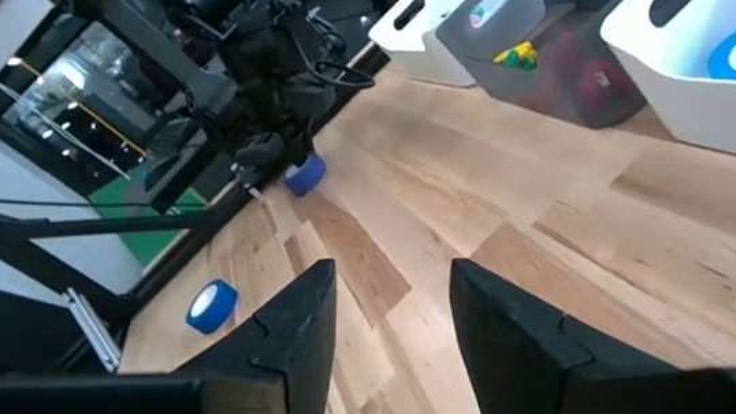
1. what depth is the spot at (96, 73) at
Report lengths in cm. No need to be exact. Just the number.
328
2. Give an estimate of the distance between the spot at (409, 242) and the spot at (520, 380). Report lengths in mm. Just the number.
300
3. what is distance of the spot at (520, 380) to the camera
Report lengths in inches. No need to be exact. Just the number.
3
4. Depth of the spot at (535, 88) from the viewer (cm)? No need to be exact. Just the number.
33
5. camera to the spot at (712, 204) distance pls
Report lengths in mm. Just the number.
227
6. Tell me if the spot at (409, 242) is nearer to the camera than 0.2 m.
No.
